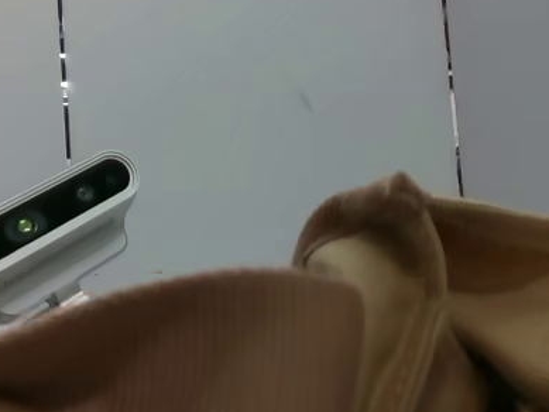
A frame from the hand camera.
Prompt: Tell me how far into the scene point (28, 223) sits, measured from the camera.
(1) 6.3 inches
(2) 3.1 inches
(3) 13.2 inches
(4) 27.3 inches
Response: (3) 13.2 inches

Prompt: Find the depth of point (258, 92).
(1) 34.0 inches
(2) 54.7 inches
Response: (1) 34.0 inches

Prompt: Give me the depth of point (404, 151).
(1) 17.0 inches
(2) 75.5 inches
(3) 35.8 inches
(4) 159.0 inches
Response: (3) 35.8 inches

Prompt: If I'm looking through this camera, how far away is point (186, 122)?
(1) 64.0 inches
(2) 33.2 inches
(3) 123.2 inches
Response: (2) 33.2 inches

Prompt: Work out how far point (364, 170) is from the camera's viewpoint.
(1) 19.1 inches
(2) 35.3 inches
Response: (2) 35.3 inches

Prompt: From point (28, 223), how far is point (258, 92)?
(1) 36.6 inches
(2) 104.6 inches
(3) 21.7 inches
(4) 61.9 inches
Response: (3) 21.7 inches

